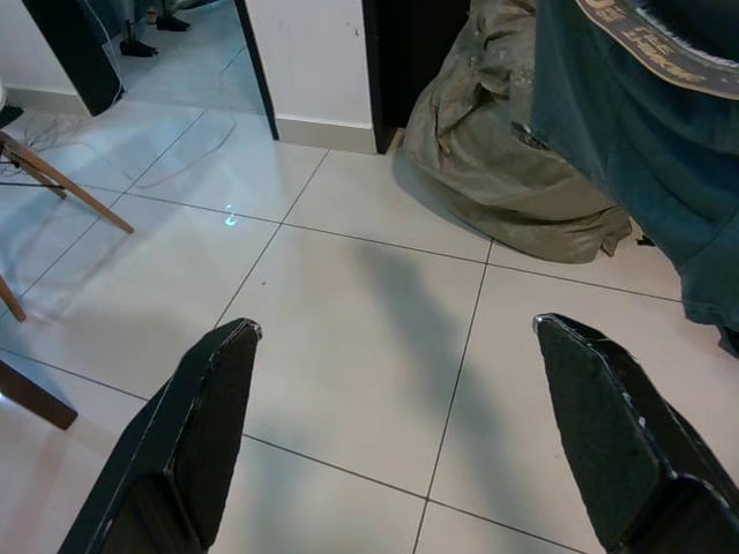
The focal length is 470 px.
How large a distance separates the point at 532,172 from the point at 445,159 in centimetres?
21.8

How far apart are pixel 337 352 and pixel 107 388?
1.613 ft

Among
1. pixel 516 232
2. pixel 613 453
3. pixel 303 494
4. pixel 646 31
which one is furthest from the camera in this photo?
pixel 516 232

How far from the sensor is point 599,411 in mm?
82

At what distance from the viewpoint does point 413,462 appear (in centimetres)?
87.4

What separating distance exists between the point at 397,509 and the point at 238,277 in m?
0.644

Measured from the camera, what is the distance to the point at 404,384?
959 mm

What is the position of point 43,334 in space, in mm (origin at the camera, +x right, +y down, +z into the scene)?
(-772, 133, 1090)

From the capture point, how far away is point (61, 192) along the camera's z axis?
140.5 centimetres

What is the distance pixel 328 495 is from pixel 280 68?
108.1cm

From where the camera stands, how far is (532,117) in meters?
0.459

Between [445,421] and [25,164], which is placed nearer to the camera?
[445,421]

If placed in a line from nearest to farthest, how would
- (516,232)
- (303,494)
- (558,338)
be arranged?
(558,338), (303,494), (516,232)

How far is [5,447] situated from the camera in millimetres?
932

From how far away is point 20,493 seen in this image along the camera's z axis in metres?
0.876

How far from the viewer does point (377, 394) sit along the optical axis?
951 millimetres

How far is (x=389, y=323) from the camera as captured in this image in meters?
1.045

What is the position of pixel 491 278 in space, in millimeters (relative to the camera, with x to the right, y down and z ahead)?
(270, 4, 1092)

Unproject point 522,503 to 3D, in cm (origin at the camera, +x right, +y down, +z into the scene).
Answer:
(26.0, 40.0, 82.7)

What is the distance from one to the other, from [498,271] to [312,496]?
0.627m

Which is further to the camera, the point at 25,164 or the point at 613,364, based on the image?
the point at 25,164

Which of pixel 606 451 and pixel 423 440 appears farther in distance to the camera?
pixel 423 440

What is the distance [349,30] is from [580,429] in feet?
4.074
